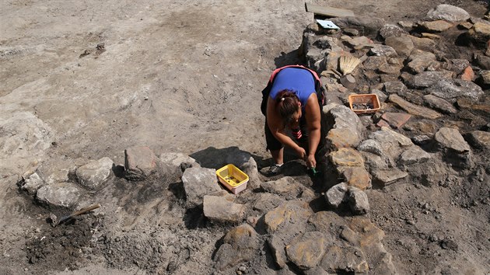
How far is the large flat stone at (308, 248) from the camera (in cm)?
288.5
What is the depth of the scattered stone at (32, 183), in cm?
398.6
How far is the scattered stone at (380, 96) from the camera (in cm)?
480.5
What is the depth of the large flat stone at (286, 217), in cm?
317.8
